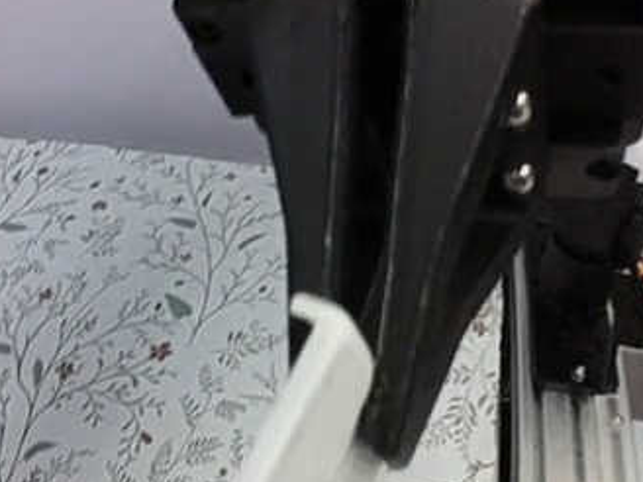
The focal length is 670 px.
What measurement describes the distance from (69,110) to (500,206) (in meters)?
0.738

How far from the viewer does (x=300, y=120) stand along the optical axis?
109 millimetres

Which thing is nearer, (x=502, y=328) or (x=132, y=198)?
(x=502, y=328)

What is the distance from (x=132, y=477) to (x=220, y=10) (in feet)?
1.199

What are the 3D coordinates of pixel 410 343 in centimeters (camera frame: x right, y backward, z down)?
(1.3, -9.7, 1.5)

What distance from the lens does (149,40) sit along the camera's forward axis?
27.31 inches

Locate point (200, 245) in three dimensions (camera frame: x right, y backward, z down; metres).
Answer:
(-0.108, -0.595, 0.004)

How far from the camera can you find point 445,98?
0.101m

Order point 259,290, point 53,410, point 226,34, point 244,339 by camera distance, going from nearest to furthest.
point 226,34
point 53,410
point 244,339
point 259,290

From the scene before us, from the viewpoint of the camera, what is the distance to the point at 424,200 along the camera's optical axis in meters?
0.100

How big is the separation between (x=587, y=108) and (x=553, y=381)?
38.1cm

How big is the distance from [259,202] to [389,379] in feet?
1.826

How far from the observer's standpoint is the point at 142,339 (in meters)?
0.504

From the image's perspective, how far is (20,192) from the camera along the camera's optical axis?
652 millimetres

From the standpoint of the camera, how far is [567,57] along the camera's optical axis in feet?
0.412

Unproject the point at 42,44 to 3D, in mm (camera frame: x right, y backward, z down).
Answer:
(-325, -718, -236)

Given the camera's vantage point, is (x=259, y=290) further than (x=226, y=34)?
Yes

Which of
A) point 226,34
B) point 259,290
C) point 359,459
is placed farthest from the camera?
point 259,290

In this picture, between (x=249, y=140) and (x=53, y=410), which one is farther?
(x=249, y=140)

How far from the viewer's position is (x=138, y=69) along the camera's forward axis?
721 millimetres

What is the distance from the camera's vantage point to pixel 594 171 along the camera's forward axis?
5.78 inches

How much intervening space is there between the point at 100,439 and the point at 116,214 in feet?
0.852

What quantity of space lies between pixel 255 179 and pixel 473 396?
322 millimetres
